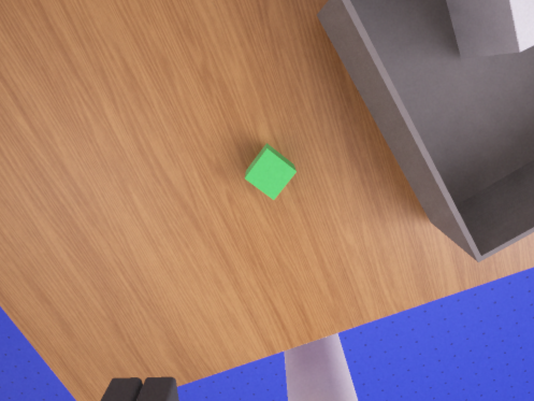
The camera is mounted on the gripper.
Operator: How much should the claw move across and up or down to aim at the block at 515,16? Round it.
Robot: Shift it 7 inches right and 4 inches up.
Operator: I need to line up with the bin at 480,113. How far sideways? Round it.
Robot: 8 inches right or so.
Operator: Could you work out how far sideways the hand needs to shift to line up with the spot at 19,195? Round it.
Robot: Best guess: 8 inches left.
Operator: which one closer to gripper, the cube at 270,171 or the spot at 208,337?
Robot: That would be the cube at 270,171.
Operator: Which side would I find the spot at 378,267 on relative to my fingers, left or right?
Robot: For the spot at 378,267, it's right.
Operator: How far away along the pointing direction is the bin from the gripper fingertips? Round it.
Robot: 11 inches or so.
